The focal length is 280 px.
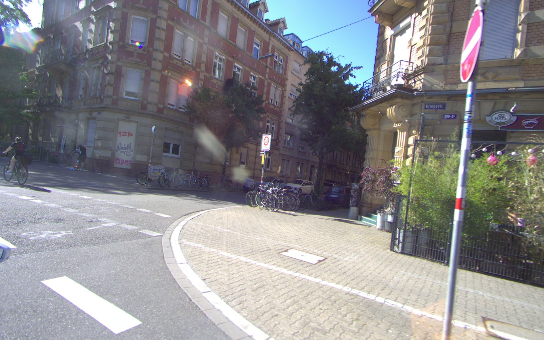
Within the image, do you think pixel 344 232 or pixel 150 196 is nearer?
pixel 344 232

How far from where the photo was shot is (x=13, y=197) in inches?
309

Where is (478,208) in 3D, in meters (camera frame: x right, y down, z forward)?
(4.22, 0.61, 5.74)

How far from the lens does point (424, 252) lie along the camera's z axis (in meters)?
6.26

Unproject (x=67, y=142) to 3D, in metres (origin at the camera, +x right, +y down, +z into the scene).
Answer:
(-16.81, -2.81, 22.88)

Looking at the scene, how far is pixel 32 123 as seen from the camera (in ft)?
91.3

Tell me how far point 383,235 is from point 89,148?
20.7m

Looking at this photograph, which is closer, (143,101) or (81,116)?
(143,101)

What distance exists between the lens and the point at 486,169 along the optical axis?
6155 mm

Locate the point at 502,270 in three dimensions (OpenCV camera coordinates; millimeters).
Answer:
(4368, 1706, 5327)

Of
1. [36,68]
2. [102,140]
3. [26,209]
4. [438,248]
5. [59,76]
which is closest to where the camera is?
[438,248]

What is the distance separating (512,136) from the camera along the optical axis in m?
7.86

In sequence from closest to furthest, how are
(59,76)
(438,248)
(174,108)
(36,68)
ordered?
(438,248), (174,108), (59,76), (36,68)

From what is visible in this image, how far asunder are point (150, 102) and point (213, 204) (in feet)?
37.3

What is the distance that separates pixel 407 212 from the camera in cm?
723

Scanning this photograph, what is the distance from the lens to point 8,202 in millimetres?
7043

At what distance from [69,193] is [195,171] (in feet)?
42.0

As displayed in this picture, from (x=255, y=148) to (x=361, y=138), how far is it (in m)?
11.2

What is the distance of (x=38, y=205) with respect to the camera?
723 centimetres

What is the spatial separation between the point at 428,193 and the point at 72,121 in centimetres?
2589

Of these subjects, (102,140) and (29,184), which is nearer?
(29,184)

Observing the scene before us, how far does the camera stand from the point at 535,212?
17.0 ft

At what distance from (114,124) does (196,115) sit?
5640 millimetres
